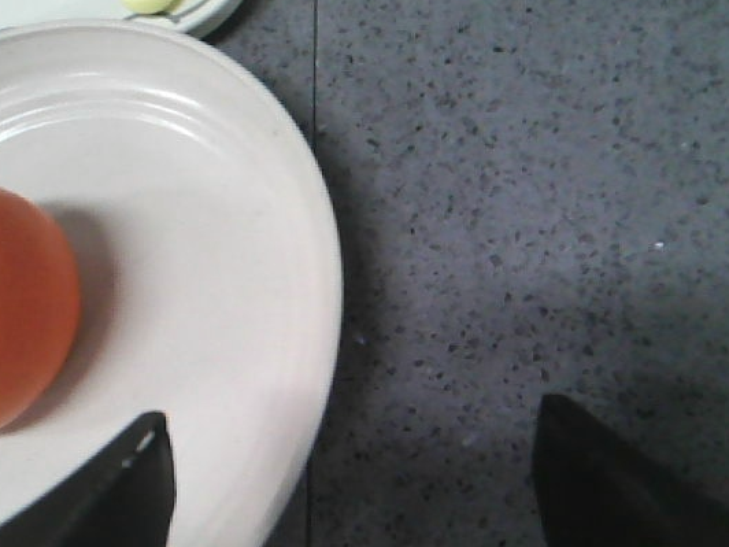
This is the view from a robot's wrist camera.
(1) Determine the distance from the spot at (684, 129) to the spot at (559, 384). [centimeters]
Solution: 8.1 cm
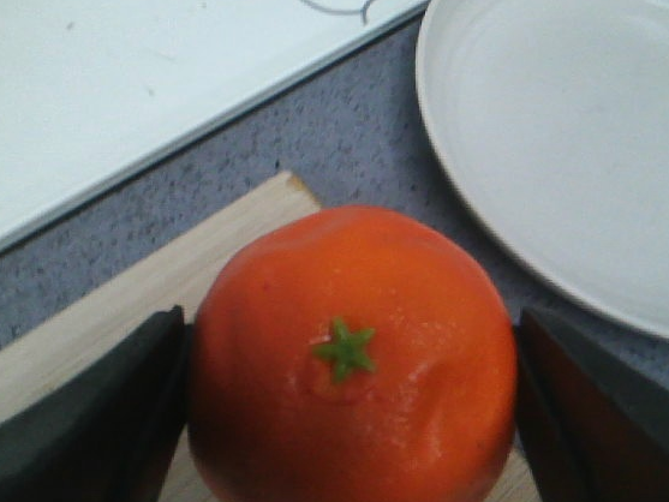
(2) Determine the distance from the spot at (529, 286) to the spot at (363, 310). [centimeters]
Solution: 13.1 cm
